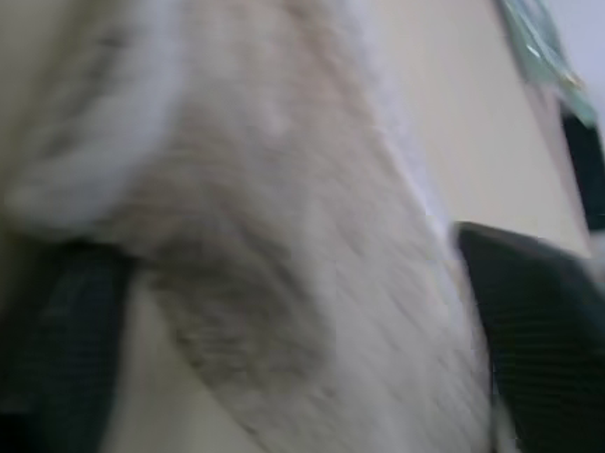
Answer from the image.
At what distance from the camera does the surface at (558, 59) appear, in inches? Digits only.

22.6

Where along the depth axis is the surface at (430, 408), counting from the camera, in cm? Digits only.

18.0

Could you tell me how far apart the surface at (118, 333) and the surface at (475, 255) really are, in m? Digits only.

0.062

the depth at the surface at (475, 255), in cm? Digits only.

10.1

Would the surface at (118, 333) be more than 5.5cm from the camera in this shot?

Yes

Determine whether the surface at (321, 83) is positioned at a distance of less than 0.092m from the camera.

No

